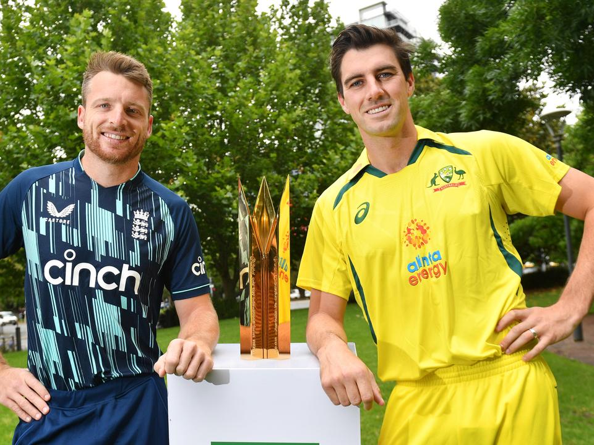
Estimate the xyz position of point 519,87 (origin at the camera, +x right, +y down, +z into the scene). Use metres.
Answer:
(2.15, -1.31, 5.65)

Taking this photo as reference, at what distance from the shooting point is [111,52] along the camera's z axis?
261cm

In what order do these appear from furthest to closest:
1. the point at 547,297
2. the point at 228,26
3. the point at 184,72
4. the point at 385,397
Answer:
the point at 547,297 > the point at 228,26 > the point at 184,72 > the point at 385,397

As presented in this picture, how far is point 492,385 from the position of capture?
2109mm

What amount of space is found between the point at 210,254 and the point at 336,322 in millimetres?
18069

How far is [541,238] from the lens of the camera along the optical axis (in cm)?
2003

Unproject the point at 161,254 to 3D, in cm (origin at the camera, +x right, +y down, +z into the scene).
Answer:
(-58, 14, 247)

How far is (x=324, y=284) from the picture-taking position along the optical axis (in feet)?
7.70

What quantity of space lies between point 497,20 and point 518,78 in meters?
0.70

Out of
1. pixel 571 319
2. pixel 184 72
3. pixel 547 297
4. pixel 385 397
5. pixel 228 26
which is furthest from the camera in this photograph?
pixel 547 297

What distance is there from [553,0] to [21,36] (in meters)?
10.7

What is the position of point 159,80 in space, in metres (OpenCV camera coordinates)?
(-2.87, -2.96, 12.02)

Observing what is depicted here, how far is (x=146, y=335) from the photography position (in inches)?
95.0

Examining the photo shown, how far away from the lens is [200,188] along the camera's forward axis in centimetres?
1261

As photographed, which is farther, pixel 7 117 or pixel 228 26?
pixel 228 26

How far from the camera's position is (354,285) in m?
2.30

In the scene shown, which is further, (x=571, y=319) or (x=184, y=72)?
(x=184, y=72)

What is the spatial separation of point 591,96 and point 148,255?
3.98m

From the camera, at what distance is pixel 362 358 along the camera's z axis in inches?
440

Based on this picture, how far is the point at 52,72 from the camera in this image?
9800mm

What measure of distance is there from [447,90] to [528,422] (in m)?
5.44

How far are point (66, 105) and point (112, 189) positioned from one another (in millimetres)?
8699

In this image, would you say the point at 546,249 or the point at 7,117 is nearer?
the point at 7,117
